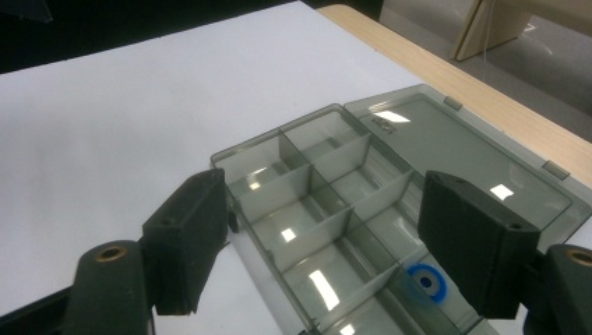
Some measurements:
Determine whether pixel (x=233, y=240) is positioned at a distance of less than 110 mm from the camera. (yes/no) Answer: No.
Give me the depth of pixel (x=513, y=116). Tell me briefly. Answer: Roughly 366 mm.
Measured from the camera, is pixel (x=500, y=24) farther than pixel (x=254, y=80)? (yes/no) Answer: Yes.
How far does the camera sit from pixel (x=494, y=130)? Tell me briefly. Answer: It's 307 mm away.
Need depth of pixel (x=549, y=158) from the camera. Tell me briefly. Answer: 320 mm or so.
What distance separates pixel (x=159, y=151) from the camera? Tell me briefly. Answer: Close to 300 mm.
